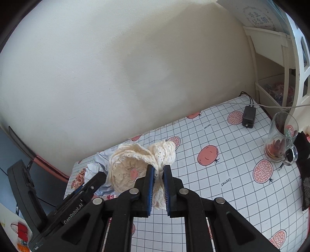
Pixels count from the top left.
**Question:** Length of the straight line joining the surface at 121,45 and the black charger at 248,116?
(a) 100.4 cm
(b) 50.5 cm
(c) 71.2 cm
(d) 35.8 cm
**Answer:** b

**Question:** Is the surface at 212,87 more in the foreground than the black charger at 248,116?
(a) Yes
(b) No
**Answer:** b

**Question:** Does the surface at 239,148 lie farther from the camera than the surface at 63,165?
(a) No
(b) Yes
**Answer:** a

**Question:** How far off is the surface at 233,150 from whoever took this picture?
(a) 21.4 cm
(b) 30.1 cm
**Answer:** b

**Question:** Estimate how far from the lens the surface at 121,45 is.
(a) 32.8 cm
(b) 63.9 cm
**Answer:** a

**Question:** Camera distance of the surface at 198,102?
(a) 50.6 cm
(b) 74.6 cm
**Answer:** a

